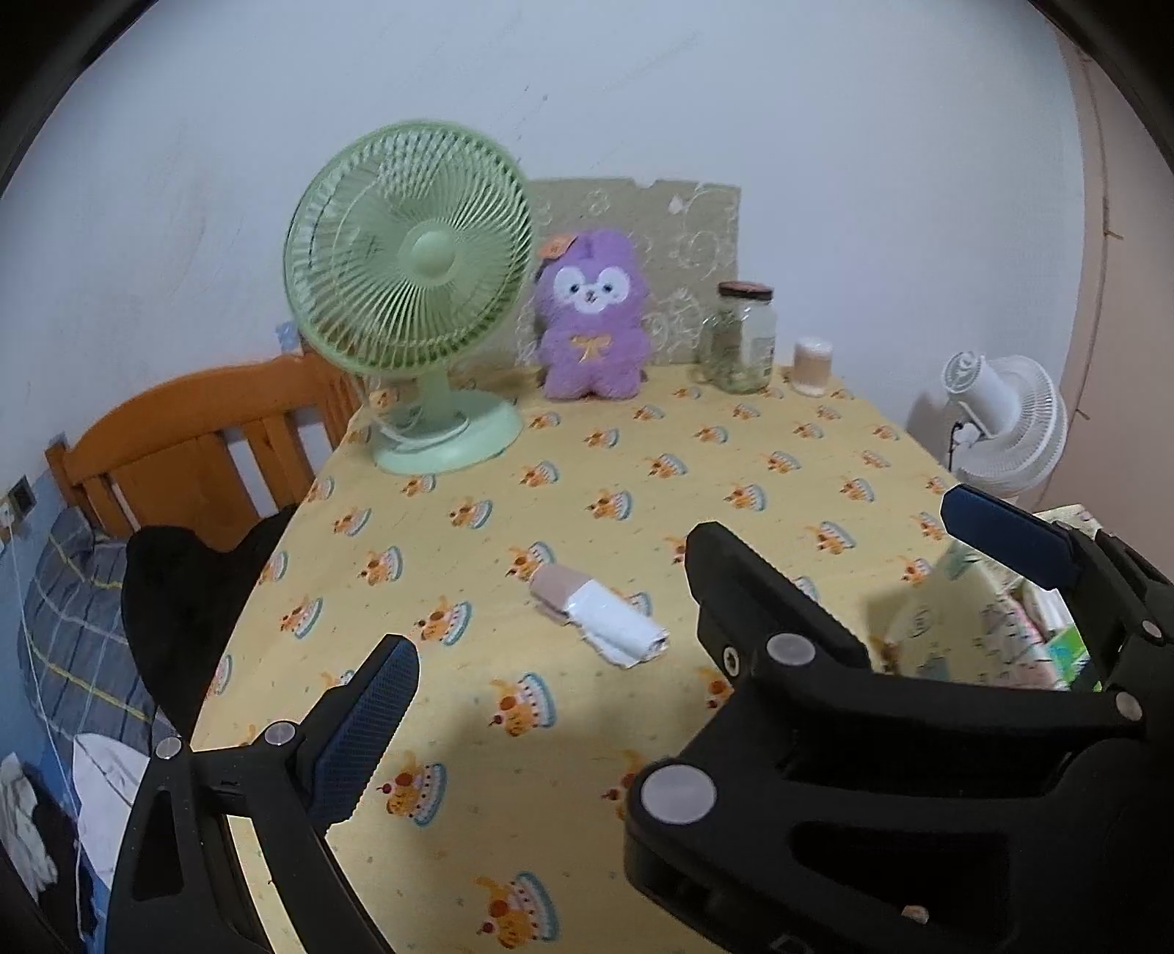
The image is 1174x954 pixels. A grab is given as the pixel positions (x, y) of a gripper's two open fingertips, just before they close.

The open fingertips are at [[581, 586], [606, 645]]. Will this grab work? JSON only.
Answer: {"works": false, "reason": "too_narrow"}

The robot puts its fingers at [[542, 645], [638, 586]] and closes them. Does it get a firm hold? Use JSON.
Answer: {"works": true}

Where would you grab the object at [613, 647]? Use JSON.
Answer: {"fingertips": [[563, 638], [621, 592]]}

